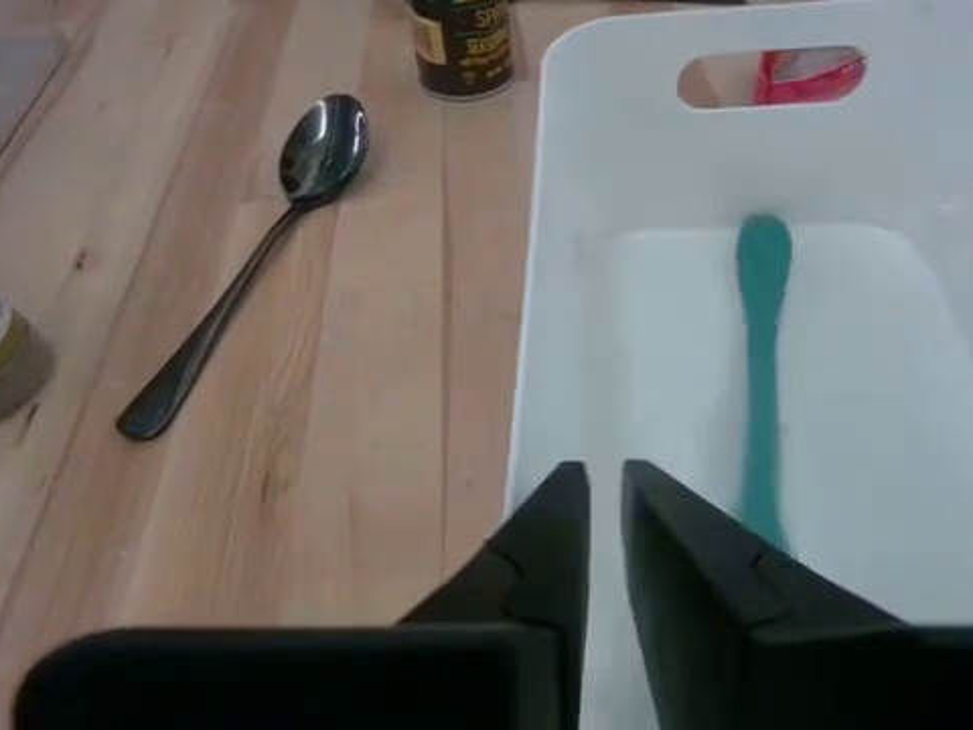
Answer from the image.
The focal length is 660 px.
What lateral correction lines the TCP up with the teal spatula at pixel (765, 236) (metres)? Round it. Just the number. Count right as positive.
0.07
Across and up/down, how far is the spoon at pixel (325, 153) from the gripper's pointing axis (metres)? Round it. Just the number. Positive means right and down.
(-0.11, -0.05)
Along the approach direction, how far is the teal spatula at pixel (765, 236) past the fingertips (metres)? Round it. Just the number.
0.15
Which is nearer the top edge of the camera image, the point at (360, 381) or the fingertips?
the point at (360, 381)
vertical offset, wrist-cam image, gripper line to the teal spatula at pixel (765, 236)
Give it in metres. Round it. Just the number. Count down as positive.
-0.02
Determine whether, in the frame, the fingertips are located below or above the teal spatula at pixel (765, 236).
below
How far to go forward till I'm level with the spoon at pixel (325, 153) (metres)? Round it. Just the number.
0.19
